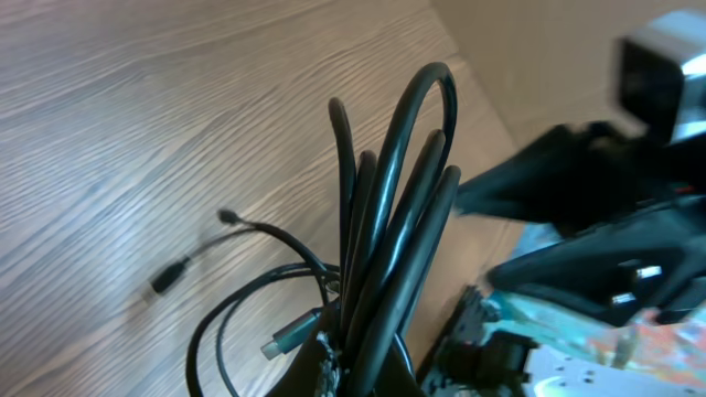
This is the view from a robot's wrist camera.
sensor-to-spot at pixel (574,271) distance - 6 inches
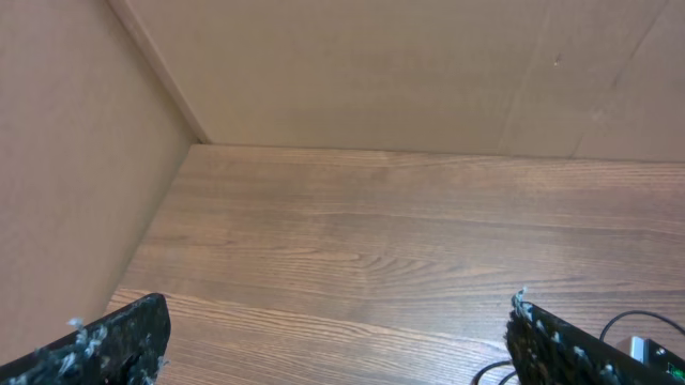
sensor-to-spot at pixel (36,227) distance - 22 inches
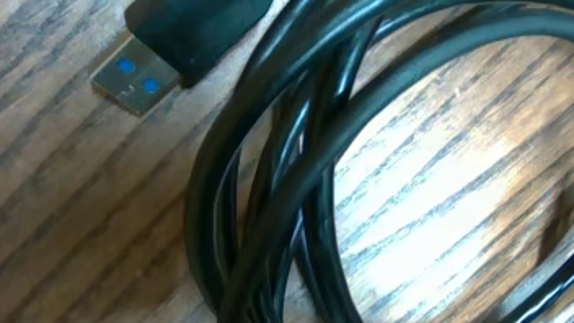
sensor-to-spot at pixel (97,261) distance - 5 inches
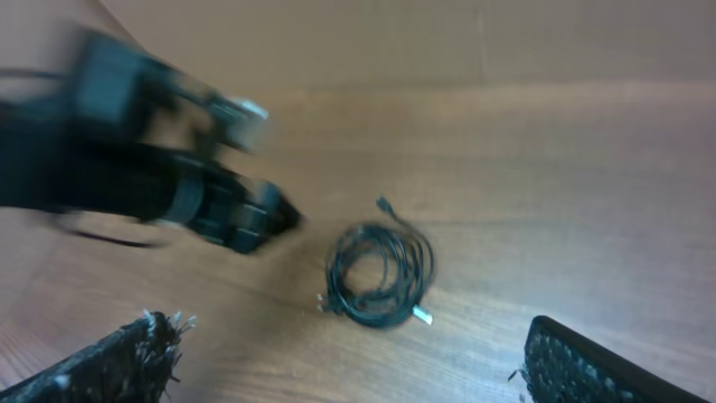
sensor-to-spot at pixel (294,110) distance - 31 inches
